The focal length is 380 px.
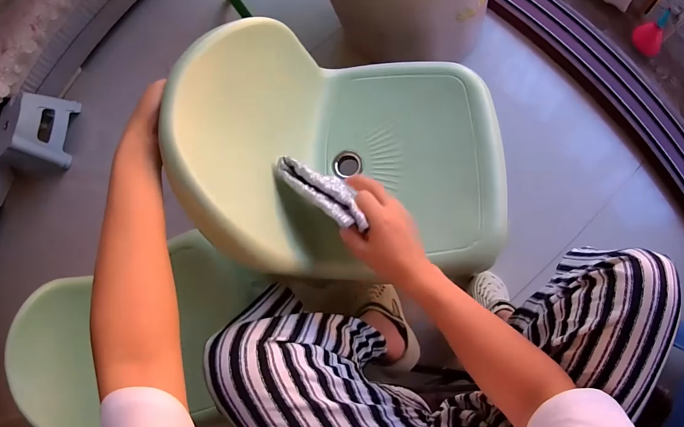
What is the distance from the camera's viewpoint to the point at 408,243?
41.2 centimetres

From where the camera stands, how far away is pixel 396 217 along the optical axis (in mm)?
419

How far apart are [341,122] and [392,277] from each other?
27.7 cm

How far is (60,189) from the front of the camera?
45.71 inches

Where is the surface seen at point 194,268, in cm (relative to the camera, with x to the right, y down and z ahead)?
(-24.8, 8.6, 60.3)

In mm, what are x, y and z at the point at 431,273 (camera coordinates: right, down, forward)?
(98, 64, 405)

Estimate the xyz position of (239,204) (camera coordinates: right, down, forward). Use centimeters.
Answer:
(-10.7, -1.1, 38.9)

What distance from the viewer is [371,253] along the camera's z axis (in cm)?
41.4

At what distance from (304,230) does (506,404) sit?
0.343 meters

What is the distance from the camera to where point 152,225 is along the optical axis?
30.8 cm

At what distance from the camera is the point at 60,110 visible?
1049mm

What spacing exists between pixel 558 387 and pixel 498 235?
248 millimetres

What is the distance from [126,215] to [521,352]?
1.292ft

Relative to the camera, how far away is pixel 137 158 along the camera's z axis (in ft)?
1.042

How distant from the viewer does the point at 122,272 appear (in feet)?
0.888

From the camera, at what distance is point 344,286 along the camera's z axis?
810mm
